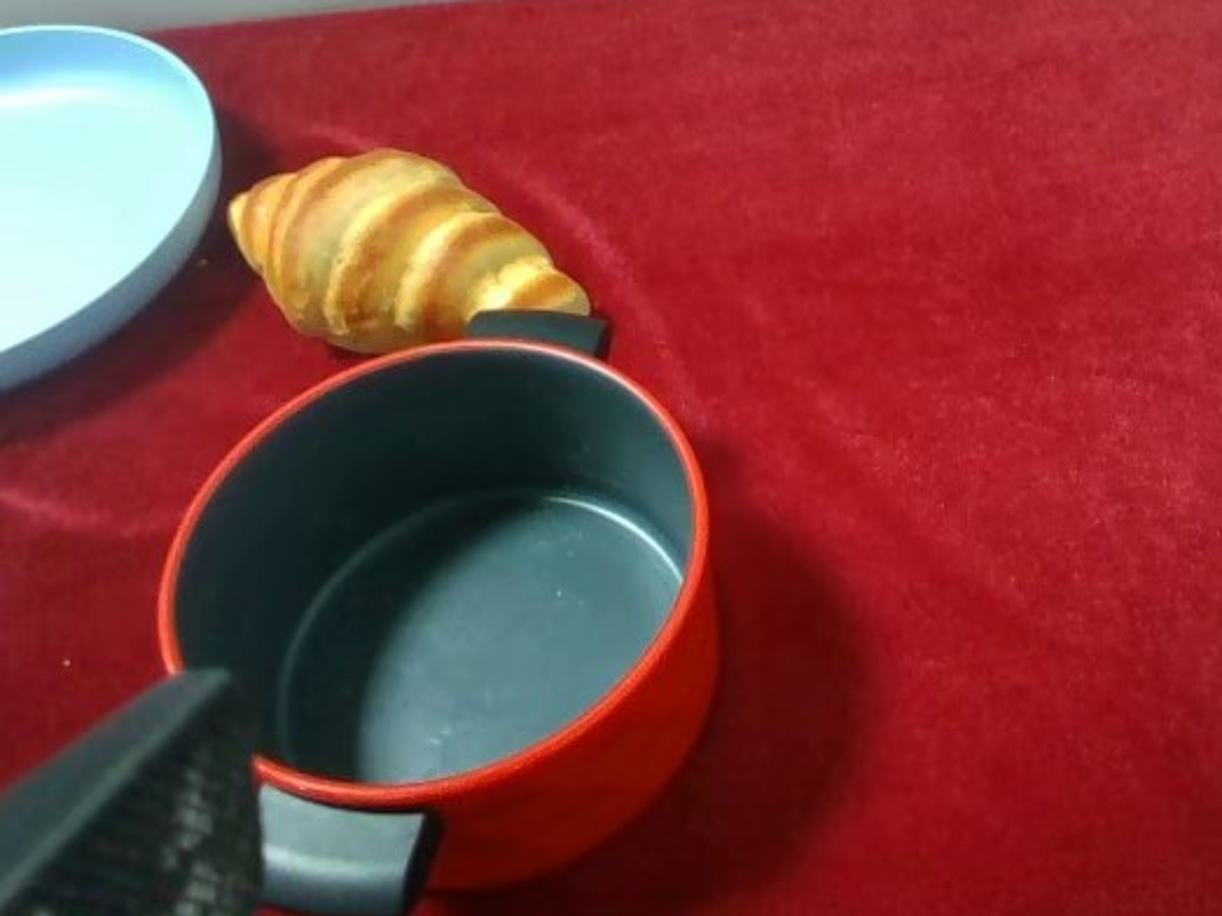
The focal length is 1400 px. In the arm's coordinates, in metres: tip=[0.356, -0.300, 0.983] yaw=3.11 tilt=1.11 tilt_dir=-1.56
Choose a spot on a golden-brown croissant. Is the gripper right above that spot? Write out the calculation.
Golden-brown croissant: at (400, 253)
Spot straight below the gripper: below the picture
Error right in the picture: about -0.121 m
Error up in the picture: about 0.253 m
Picture right, in the arm's axes = (cos(yaw), sin(yaw)) = (cos(3.11), sin(3.11)) = (-1.000, 0.032)
Picture up, in the arm's axes = (-sin(yaw), cos(yaw)) = (-0.032, -1.000)
Move = error right * picture right + error up * picture up = -0.121 * (-1.000, 0.032) + 0.253 * (-0.032, -1.000) = (0.113, -0.257) m
New position = tip + move = (0.356, -0.300) + (0.113, -0.257) = (0.469, -0.557) m
Distance to move = sqrt(0.113^2 + (-0.257)^2) = 0.281 m
Lined up (within 0.02 m)? 0.281 >= 0.02, so no
